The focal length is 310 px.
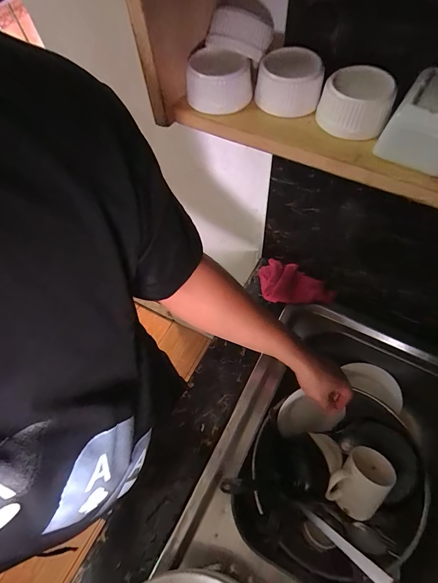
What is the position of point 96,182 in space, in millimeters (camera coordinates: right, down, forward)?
(-82, -73, 213)

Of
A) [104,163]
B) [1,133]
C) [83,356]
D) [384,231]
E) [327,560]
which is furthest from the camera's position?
[327,560]

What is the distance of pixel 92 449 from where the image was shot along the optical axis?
0.976ft

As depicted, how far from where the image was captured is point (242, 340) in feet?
1.533

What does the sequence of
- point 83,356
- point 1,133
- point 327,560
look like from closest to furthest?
point 1,133, point 83,356, point 327,560

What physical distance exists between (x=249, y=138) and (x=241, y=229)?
339 mm

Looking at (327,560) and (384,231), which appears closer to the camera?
(384,231)

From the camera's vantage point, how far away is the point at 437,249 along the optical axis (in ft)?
1.392

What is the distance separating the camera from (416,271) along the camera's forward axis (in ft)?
1.581

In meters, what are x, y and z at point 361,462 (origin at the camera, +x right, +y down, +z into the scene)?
(0.257, 0.310, 0.540)

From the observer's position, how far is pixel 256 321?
448mm

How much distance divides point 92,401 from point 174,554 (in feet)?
1.001

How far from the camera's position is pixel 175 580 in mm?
366

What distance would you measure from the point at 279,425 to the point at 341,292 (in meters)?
0.286

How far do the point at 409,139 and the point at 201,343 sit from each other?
1178 mm

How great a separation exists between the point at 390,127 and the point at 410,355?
42.6cm

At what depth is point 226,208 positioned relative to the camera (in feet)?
2.054

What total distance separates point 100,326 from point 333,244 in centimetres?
40.7

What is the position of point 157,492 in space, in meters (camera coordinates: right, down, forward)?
(-0.095, 0.312, 0.476)

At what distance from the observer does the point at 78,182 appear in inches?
8.12

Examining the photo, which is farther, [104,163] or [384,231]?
[384,231]

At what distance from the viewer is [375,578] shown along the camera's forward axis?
0.479 meters

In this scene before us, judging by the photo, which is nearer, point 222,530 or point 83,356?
point 83,356
